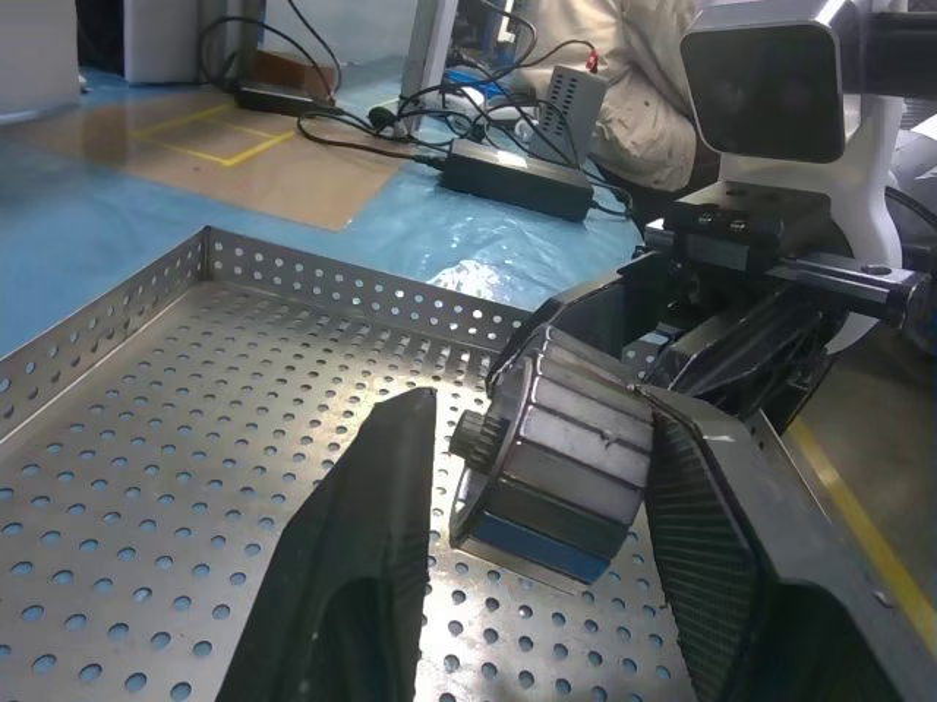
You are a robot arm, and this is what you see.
How far should the jaws open to grab the metal roller?
0.033 m
Please estimate how far the metal roller located at 558,454 lies from the power adapter located at 476,168.
0.734 m
how far away is the power adapter located at 476,168 from the camera in this shot
0.779 m
